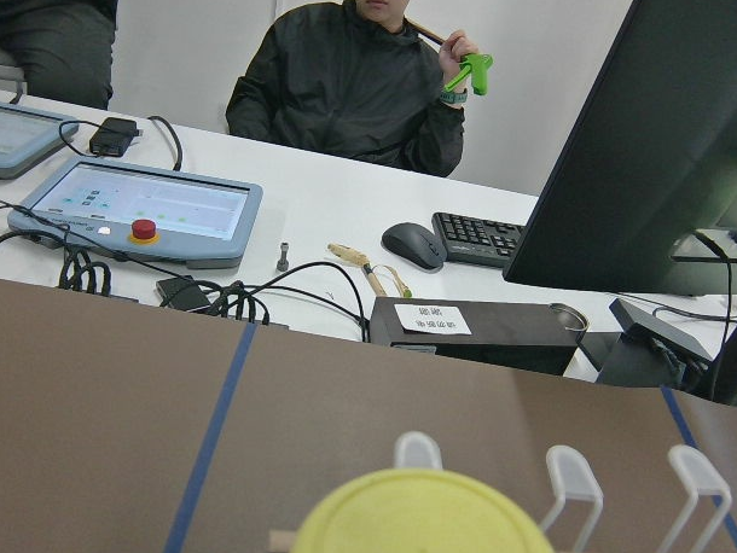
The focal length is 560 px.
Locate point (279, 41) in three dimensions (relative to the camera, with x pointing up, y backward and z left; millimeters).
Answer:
(596, -1412, 225)

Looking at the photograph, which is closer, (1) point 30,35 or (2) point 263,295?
(2) point 263,295

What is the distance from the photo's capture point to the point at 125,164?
86.0 centimetres

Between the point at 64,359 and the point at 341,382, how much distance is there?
8.56 inches

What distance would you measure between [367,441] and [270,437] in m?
0.073

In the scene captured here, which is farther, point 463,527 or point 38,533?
point 38,533

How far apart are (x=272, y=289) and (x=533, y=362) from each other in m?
0.338

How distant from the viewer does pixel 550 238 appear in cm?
56.6

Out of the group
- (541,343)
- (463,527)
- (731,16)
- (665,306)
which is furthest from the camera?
(665,306)

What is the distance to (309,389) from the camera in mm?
456

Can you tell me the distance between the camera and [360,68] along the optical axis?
4.577ft

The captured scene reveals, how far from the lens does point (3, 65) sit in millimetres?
1311

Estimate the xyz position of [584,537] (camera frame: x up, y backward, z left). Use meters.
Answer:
(-0.182, -0.389, -0.150)

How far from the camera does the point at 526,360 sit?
63.9cm

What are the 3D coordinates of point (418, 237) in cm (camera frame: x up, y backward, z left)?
(6.1, -86.1, -7.7)

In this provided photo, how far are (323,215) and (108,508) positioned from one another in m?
0.635

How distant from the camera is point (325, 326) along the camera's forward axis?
2.268 ft

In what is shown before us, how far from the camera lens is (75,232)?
694 millimetres

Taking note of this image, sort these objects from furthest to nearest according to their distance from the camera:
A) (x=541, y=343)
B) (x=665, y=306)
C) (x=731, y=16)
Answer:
1. (x=665, y=306)
2. (x=541, y=343)
3. (x=731, y=16)

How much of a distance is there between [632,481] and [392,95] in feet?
3.730

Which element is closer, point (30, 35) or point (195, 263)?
point (195, 263)

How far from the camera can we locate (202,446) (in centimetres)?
39.2

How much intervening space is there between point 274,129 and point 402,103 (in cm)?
32.6
